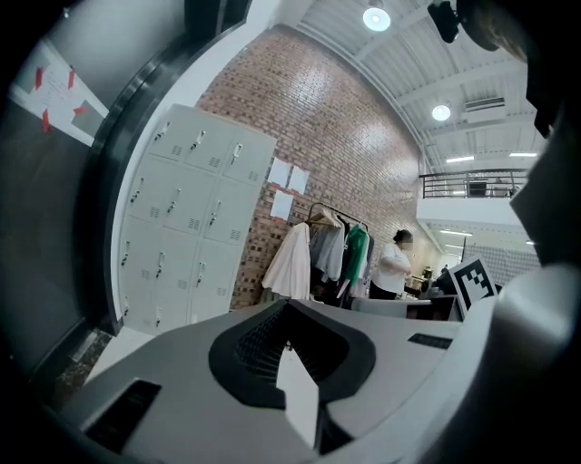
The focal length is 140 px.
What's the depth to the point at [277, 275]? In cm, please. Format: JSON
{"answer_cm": 122}
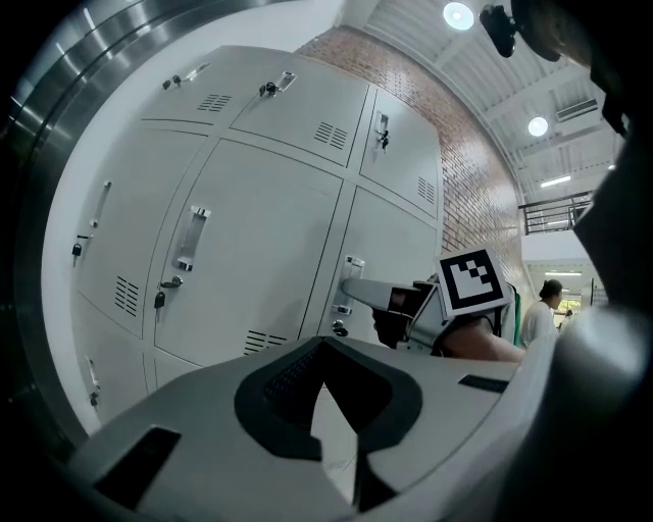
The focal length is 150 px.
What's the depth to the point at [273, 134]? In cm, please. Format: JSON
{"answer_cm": 25}
